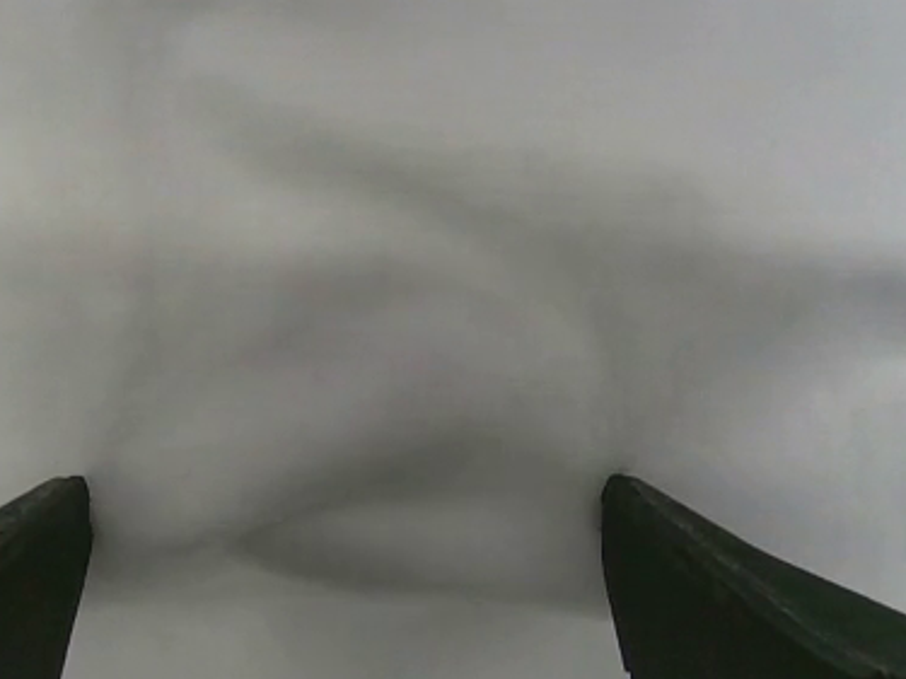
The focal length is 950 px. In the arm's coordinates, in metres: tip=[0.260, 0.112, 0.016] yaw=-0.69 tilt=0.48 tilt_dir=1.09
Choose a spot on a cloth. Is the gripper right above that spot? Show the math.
Cloth: pixel (337, 175)
Going straight down, the gripper lands at: (346, 486)
Offset right in the picture: about -0.001 m
Offset up in the picture: about 0.051 m
Picture right, in the arm's axes = (cos(yaw), sin(yaw)) = (cos(-0.69), sin(-0.69)) = (0.771, -0.637)
Picture up, in the arm's axes = (-sin(yaw), cos(yaw)) = (0.637, 0.771)
Move = offset right * picture right + offset up * picture up = -0.001 * (0.771, -0.637) + 0.051 * (0.637, 0.771) = (0.032, 0.040) m
Target = tip + move = (0.260, 0.112) + (0.032, 0.040) = (0.292, 0.152) m
Distance to move = sqrt(0.032^2 + 0.040^2) = 0.051 m
Lined up (within 0.02 m)? 0.051 >= 0.02, so no
